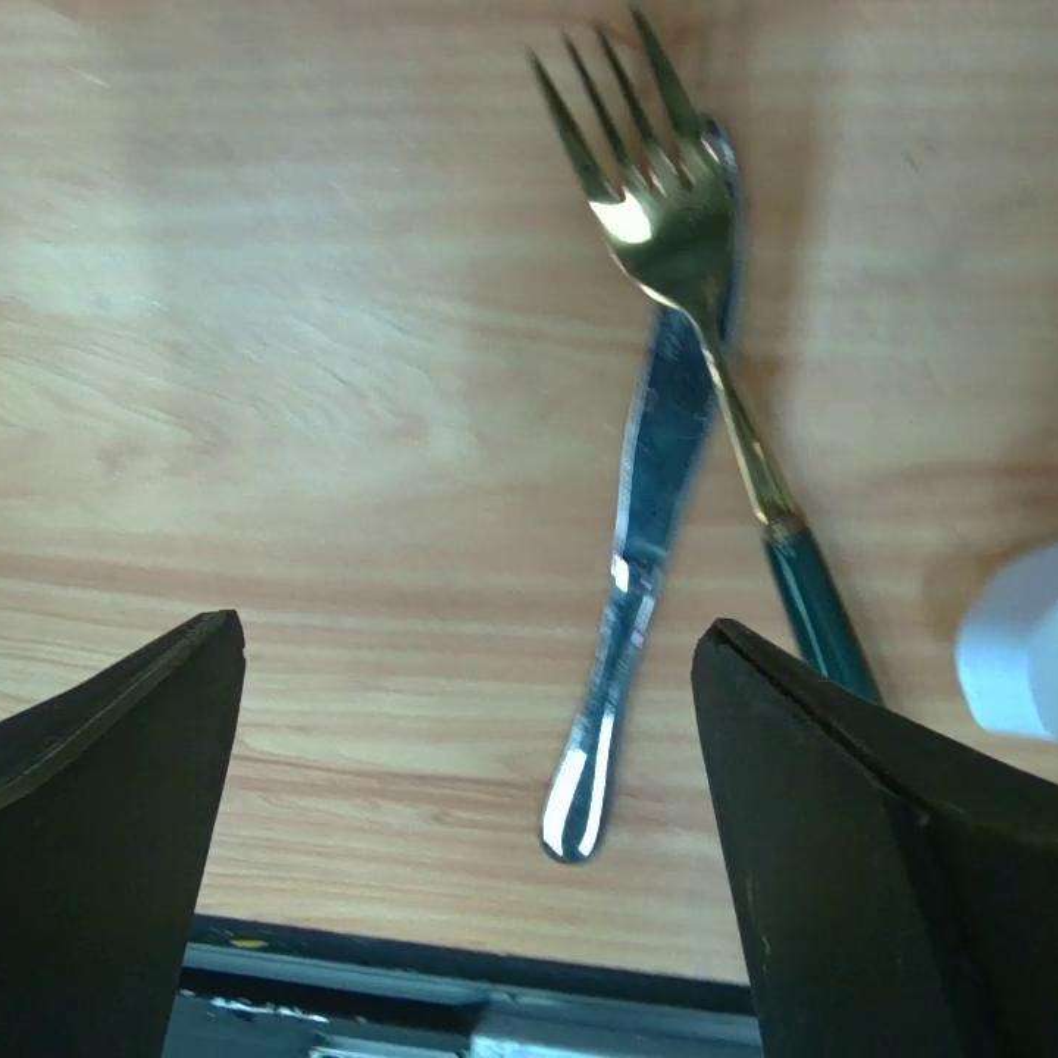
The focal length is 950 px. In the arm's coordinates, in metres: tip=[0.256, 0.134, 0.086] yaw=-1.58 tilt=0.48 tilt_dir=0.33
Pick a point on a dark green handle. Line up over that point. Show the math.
Dark green handle: pixel (807, 589)
Going straight down, the gripper lands at: (521, 468)
Offset right in the image ≈ 0.064 m
Offset up in the image ≈ -0.023 m
Image right, in the arm's axes = (cos(yaw), sin(yaw)) = (cos(-1.58), sin(-1.58)) = (-0.009, -1.000)
Image up, in the arm's axes = (-sin(yaw), cos(yaw)) = (1.000, -0.009)
Move = offset right · image right + offset up · image up = 0.064 · (-0.009, -1.000) + (-0.023) · (1.000, -0.009) = (-0.024, -0.064) m
Target = tip + move = (0.256, 0.134) + (-0.024, -0.064) = (0.232, 0.070) m
Length of the move = √((-0.024)² + (-0.064)²) = 0.068 m
Lined up before the move (within 0.02 m)? 0.068 ≥ 0.02, so no
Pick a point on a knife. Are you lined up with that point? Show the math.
Knife: pixel (676, 409)
Going straight down, the gripper lands at: (521, 468)
Offset right in the image ≈ 0.034 m
Offset up in the image ≈ 0.015 m
Image right, in the arm's axes = (cos(yaw), sin(yaw)) = (cos(-1.58), sin(-1.58)) = (-0.009, -1.000)
Image up, in the arm's axes = (-sin(yaw), cos(yaw)) = (1.000, -0.009)
Move = offset right · image right + offset up · image up = 0.034 · (-0.009, -1.000) + 0.015 · (1.000, -0.009) = (0.015, -0.034) m
Target = tip + move = (0.256, 0.134) + (0.015, -0.034) = (0.271, 0.100) m
Length of the move = √(0.015² + (-0.034)²) = 0.037 m
Lined up (within 0.02 m)? 0.037 ≥ 0.02, so no
